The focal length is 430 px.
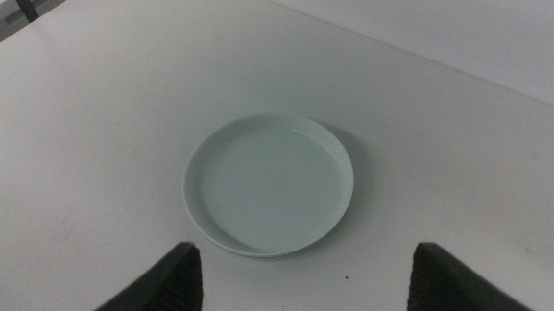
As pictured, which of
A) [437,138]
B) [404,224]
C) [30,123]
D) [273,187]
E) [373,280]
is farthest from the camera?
[30,123]

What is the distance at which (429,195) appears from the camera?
477 mm

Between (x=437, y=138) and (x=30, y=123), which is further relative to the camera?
(x=30, y=123)

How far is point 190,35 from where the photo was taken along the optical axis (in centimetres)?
67.2

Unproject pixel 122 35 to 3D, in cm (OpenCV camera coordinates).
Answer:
(-24.2, -18.8, 68.2)

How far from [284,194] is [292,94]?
0.163 m

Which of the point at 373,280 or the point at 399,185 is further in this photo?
the point at 399,185

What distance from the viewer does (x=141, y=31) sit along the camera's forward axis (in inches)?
26.96

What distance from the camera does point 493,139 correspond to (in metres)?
0.519

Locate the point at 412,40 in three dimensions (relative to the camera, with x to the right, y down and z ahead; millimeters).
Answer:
(190, -161, 611)

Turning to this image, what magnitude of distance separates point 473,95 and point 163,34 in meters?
0.460

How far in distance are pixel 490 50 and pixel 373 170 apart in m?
0.224

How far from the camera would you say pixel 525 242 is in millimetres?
435

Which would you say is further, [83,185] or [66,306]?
[83,185]

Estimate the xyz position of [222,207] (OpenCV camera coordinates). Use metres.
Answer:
(-0.060, 0.057, 0.475)

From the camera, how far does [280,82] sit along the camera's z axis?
0.601 metres

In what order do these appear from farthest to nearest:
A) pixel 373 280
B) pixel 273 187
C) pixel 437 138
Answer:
pixel 437 138 → pixel 273 187 → pixel 373 280

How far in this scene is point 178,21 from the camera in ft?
2.282

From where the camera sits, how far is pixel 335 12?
0.656 meters

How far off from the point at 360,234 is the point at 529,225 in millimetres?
172

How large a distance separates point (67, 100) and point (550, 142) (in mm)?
620

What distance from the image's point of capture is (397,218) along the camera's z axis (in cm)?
46.1

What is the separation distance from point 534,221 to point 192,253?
44.9 centimetres
